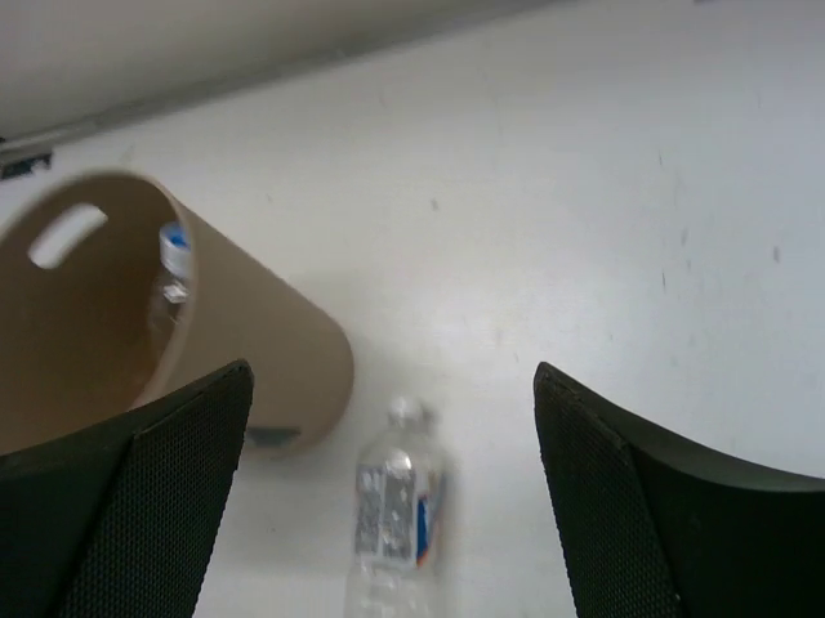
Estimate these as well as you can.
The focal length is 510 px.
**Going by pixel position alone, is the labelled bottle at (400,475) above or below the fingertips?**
below

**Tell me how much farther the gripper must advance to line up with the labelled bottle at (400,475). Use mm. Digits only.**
87

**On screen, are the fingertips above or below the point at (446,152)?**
below

